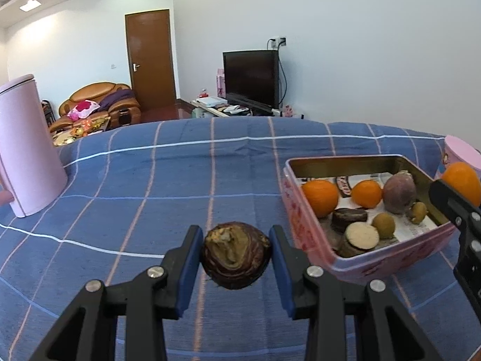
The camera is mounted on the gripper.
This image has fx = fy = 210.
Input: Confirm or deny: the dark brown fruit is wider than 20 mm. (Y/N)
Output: Y
